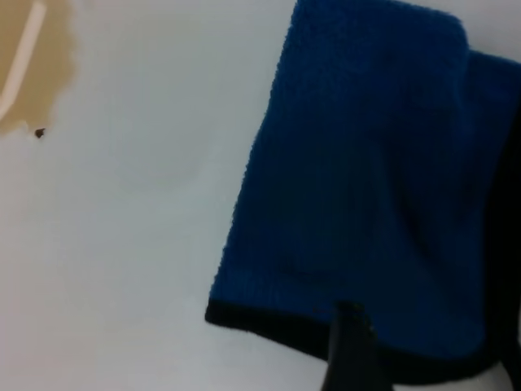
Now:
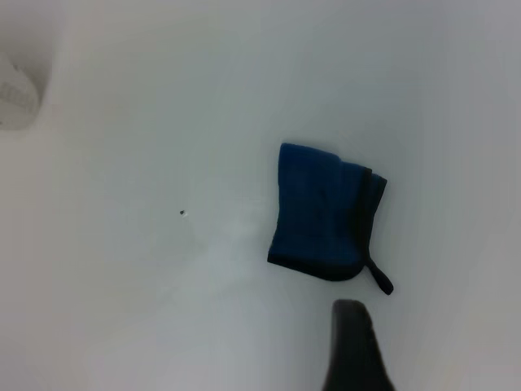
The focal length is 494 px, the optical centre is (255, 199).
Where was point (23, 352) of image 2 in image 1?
out of view
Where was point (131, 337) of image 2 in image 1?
out of view
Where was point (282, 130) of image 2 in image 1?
out of view
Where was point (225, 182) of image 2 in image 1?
[168, 65]
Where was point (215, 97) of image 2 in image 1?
out of view
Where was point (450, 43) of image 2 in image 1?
out of view
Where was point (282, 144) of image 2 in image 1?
out of view
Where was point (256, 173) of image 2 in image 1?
[250, 49]
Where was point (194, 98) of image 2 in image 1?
out of view
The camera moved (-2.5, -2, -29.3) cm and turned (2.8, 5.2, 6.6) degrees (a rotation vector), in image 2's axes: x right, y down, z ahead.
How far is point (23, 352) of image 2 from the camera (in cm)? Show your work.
Same point in image 1: out of view, so can't triangulate
Estimated depth: about 47.6 cm
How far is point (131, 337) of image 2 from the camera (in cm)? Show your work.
Same point in image 1: out of view, so can't triangulate
Estimated depth: about 48.0 cm
